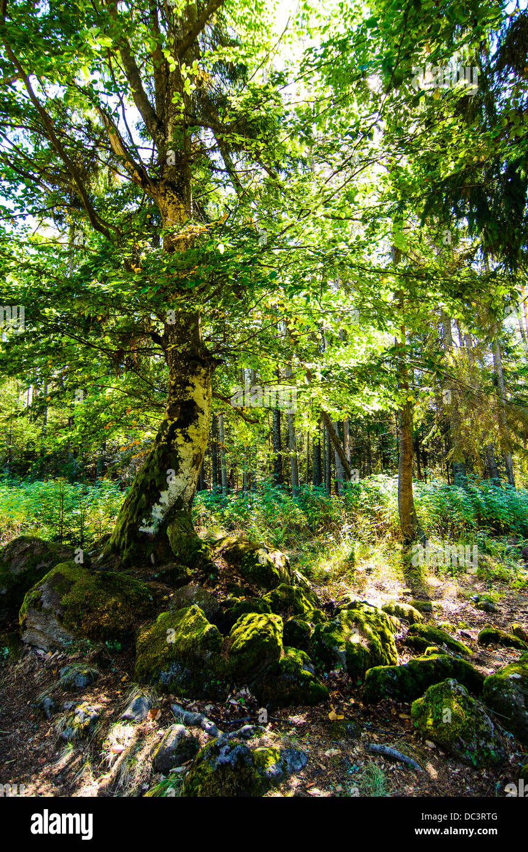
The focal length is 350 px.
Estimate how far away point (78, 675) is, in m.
3.36
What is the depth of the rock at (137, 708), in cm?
302.0
